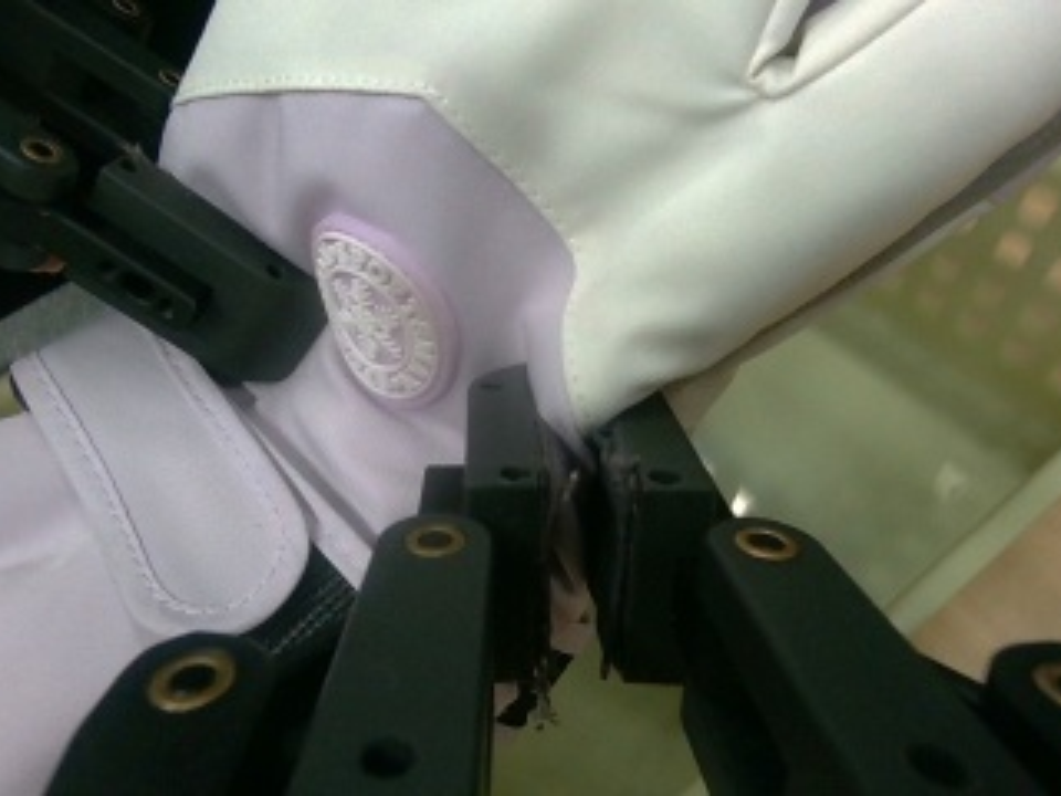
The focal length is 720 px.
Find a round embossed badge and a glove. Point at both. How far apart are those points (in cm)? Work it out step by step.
Round embossed badge: at (392, 330), depth: about 10.3 cm
Glove: at (578, 187), depth: about 9.0 cm
Offset across the image: about 3.0 cm
Depth offset = 10.3 - 9.0 = 1.3 cm
Distance = sqrt(offset across the image^2 + depth offset^2) = sqrt(3.0^2 + 1.3^2) = 3.3 cm
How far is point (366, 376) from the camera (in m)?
0.11
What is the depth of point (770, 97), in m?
0.08
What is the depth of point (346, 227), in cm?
9.9
